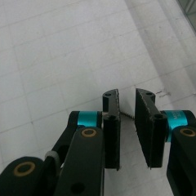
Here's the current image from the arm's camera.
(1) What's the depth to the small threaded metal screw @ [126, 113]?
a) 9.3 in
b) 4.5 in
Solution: b
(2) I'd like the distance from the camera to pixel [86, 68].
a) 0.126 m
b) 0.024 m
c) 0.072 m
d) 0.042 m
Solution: a
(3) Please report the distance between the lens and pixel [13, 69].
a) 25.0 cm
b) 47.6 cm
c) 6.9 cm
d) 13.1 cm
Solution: d
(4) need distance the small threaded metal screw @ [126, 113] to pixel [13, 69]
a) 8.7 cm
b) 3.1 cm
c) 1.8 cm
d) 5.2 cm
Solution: a
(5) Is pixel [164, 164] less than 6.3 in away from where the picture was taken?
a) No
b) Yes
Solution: b
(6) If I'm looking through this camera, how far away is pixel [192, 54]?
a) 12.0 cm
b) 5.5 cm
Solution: a
